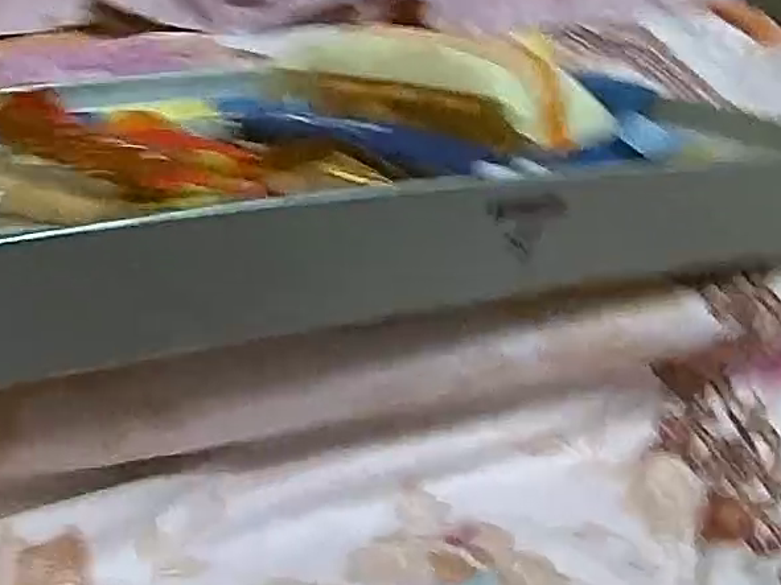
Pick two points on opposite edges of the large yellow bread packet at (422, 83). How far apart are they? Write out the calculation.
Physical size ≈ 12.5 cm
Edge pixels: (312, 76), (590, 95)
Apparent size = √((590 - 312)² + (95 - 76)²) = 279 px
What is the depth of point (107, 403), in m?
0.266
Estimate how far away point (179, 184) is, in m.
0.304
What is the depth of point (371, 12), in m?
0.806
